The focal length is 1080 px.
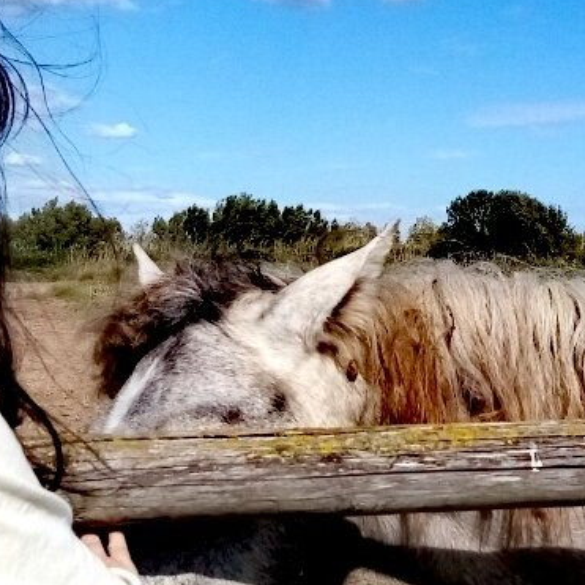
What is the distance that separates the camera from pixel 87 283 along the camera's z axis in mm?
4072

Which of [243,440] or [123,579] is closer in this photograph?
[123,579]

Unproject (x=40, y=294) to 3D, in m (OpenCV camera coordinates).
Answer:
(-0.73, 0.01, 3.16)

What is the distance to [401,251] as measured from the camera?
3.70 meters

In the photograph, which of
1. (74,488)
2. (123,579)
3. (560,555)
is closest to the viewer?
(123,579)

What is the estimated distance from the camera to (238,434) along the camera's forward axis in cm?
226

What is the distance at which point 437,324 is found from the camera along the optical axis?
2.58m

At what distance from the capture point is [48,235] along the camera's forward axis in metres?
3.81

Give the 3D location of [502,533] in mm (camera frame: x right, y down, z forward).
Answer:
(511, 588, 2578)

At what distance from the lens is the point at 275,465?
7.29 feet

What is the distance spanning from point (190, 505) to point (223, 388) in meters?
0.34

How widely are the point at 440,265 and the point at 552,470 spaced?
0.70m

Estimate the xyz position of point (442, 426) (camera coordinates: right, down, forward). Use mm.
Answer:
(318, 285, 2267)

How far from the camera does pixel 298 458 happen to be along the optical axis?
2231 millimetres

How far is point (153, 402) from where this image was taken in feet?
8.03

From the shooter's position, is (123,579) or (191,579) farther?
(191,579)

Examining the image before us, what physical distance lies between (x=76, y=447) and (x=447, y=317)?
36.7 inches

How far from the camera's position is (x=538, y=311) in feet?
8.48

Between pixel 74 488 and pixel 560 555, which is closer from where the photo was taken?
pixel 74 488

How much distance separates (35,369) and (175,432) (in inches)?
309

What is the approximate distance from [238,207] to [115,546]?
2401 mm

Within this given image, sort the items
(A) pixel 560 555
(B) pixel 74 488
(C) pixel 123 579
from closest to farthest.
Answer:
(C) pixel 123 579, (B) pixel 74 488, (A) pixel 560 555

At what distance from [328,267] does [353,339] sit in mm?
191
